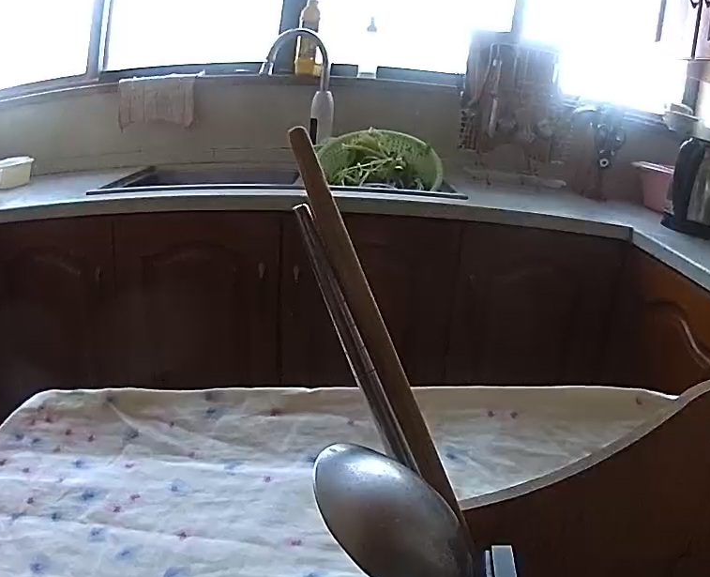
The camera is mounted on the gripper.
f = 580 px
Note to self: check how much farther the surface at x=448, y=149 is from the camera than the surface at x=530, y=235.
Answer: about 0.440 m
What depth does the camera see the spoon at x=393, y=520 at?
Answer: about 0.092 m
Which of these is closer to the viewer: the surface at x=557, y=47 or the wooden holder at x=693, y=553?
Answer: the wooden holder at x=693, y=553
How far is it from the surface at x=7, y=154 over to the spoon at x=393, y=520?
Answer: about 1.919 m
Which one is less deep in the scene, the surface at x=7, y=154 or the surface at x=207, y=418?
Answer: the surface at x=207, y=418
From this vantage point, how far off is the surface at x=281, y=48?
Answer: about 1.543 m
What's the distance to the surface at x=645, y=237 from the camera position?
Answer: about 1.052 m
